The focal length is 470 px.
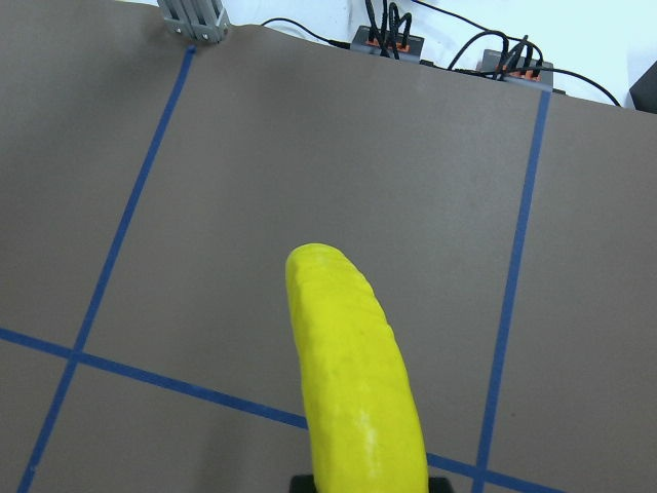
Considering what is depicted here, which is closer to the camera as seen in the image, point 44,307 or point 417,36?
point 44,307

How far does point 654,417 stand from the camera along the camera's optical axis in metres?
0.428

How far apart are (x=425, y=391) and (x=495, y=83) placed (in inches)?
13.42

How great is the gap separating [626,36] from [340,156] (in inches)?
18.54

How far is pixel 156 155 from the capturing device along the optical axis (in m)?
0.518

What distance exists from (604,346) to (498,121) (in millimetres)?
251

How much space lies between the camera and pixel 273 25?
68.4 centimetres

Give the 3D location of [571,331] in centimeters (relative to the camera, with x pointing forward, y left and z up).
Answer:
(45.1, -23.1, -8.3)

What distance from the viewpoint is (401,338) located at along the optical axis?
45.6 cm

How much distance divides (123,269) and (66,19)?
33.0cm

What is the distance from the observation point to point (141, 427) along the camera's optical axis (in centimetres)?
44.1

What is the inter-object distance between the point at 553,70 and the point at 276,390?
0.524m

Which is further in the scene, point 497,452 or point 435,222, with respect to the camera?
point 435,222

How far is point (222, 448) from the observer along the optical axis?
0.434 metres

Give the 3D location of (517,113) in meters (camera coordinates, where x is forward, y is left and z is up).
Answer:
(0.515, -0.206, 0.143)

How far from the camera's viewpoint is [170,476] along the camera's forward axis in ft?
1.406

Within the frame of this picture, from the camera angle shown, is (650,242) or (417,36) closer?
(650,242)

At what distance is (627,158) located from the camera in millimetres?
497

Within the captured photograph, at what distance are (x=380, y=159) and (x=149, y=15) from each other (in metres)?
0.332

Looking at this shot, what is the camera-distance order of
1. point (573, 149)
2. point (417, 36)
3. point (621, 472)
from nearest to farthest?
1. point (621, 472)
2. point (573, 149)
3. point (417, 36)

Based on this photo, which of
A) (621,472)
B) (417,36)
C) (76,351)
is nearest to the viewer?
(621,472)

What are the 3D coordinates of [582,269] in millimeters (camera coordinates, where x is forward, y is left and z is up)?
(467, -250, -25)

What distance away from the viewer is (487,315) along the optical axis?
1.502 feet
